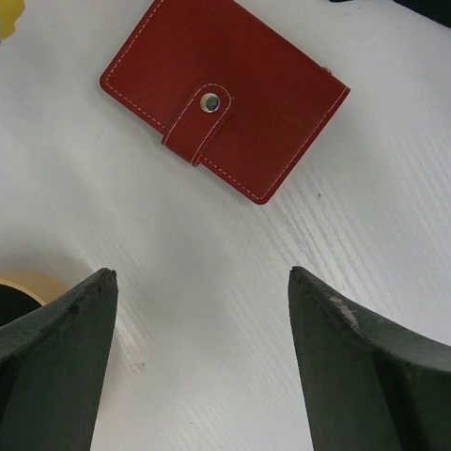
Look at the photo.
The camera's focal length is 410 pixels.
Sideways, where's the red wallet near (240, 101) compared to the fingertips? Right 0.019 metres.
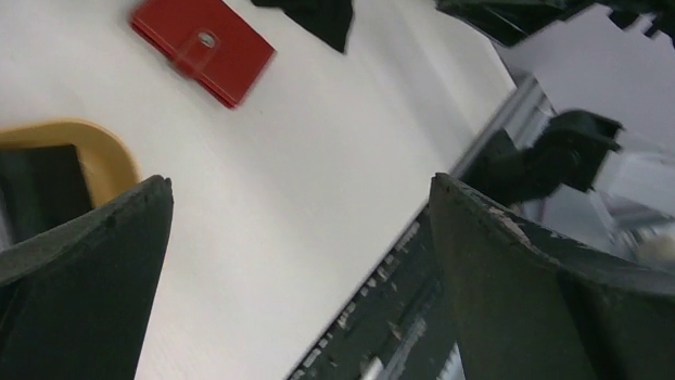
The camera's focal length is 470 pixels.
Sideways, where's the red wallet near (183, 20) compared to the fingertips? Left 0.089 metres.
